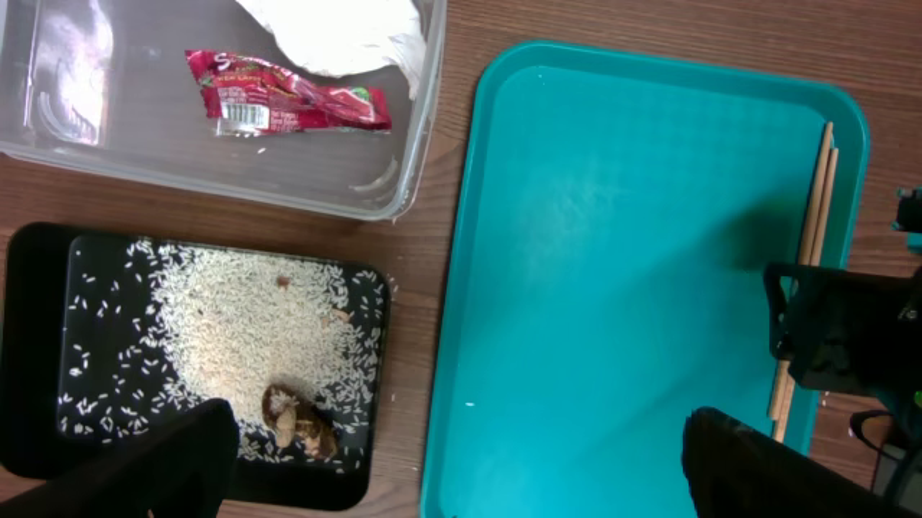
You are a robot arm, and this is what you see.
Find the left/right offset of the black tray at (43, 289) relative to the tips of the gripper. I need it in centimetres. Format: JSON Use signs: + is right.
Answer:
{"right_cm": -31.5}
how far forward along the tool axis is the black tray relative to the finger tips
I need it in centimetres. Format: JSON
Answer:
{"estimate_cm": 23.3}
How far is the white tissue beyond where the jaws currently end, along the gripper axis in centimetres? Format: JSON
Answer:
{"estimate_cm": 28.2}
From fingertips to the red wrapper, what's the distance in centimetres? Format: JSON
Answer:
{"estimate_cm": 30.5}
What is the two-direction offset between the gripper axis and the white tissue in centimetres? Format: JSON Use signs: + is right and down.
Answer:
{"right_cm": -7.8, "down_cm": -7.1}
